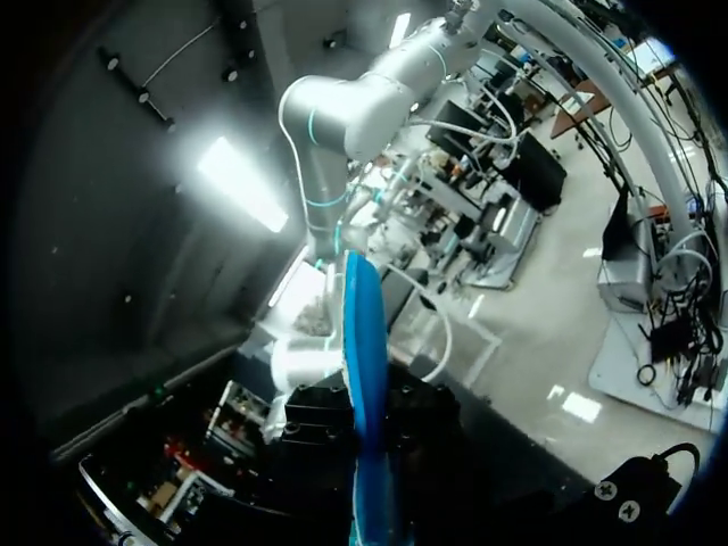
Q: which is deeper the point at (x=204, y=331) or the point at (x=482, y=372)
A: the point at (x=204, y=331)
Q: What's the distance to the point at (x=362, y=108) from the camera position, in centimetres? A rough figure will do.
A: 26 centimetres
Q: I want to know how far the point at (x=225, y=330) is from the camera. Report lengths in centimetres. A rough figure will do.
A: 440 centimetres
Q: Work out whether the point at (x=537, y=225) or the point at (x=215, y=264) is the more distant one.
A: the point at (x=215, y=264)
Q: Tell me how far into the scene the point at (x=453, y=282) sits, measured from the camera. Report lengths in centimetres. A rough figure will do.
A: 267 centimetres
